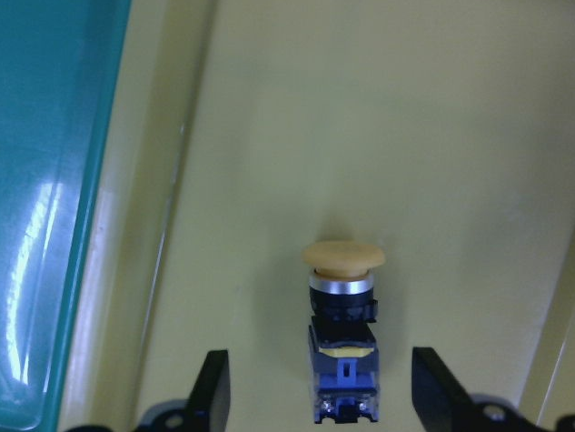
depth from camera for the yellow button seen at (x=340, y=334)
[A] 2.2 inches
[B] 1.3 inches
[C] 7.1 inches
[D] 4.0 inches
C
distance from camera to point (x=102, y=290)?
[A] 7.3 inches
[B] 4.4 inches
A
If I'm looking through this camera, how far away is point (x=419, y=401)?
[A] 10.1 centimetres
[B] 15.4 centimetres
B
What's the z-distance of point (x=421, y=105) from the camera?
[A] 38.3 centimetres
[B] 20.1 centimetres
B
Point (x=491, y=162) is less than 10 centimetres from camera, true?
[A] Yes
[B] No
B
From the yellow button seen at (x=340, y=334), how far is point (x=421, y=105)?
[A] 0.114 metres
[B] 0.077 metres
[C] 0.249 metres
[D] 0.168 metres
A
